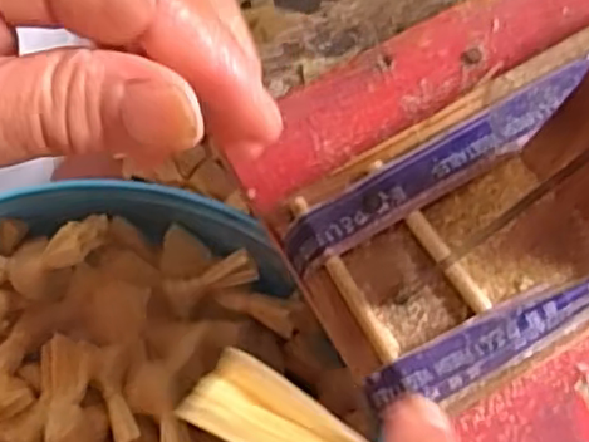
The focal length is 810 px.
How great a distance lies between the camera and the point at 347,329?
0.256m

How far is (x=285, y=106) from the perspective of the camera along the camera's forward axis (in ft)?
0.981

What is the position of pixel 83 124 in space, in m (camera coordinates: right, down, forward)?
(-0.045, -0.020, 0.171)

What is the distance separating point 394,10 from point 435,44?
0.027 meters

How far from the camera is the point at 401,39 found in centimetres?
30.6

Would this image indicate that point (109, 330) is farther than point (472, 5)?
Yes

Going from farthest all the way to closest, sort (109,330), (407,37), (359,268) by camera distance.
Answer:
1. (109,330)
2. (407,37)
3. (359,268)

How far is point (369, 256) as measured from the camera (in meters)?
0.260

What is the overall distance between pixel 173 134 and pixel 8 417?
235mm

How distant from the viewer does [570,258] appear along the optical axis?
26.5cm

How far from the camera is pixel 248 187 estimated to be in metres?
0.285

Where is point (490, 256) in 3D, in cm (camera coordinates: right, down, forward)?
(6.2, 1.2, 26.2)

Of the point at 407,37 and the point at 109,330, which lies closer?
the point at 407,37

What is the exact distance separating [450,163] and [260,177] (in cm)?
6.5

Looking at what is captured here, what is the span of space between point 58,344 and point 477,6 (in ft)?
0.742

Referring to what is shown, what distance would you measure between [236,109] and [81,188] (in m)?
0.194

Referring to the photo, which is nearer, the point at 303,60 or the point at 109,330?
the point at 303,60

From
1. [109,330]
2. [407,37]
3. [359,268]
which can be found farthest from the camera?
[109,330]

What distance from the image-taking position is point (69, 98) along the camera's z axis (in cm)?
17.0

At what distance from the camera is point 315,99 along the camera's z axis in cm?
29.8

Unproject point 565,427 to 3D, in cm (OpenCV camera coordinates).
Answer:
(8.8, 6.7, 26.4)

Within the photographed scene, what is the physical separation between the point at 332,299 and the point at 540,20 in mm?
137

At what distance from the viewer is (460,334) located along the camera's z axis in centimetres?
24.7
